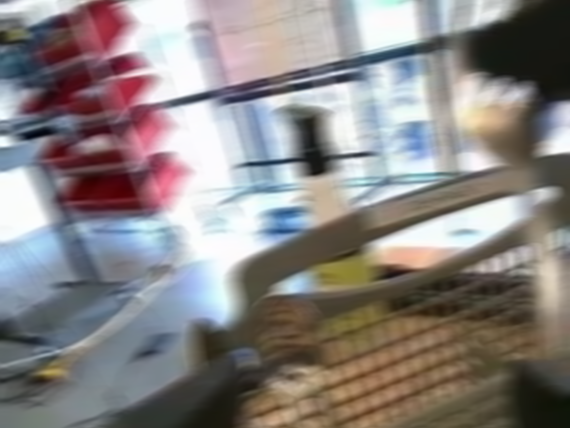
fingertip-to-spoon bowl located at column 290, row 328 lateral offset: left 1.3 inches
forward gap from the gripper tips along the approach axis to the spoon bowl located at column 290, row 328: 6.1 inches
